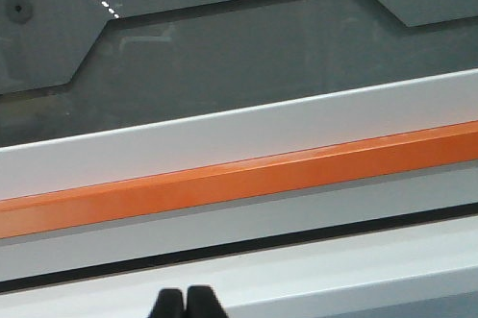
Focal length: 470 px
How far ahead of your fingertips is the white ledge @ column 291, row 280, counting only the way the gripper faces (centimeters)? Round it. Number only.
17
is the white ledge @ column 291, row 280 left of the jaws
(yes/no)
no
